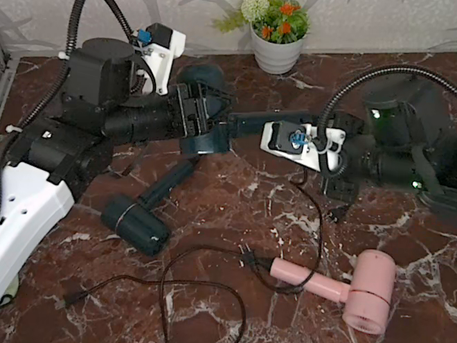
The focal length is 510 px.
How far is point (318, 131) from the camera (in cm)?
52.5
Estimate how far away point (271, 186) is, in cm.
100.8
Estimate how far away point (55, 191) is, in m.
0.48
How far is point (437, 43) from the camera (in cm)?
126.1
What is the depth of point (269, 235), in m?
0.94
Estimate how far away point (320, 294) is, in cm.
84.3
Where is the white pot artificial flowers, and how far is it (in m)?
(279, 26), 1.070 m
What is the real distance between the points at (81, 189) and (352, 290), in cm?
52.0
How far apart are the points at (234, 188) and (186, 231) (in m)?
0.13
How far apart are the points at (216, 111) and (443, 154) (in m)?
0.28
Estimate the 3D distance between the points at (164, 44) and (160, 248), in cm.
42.6
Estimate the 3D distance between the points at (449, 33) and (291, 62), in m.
0.40
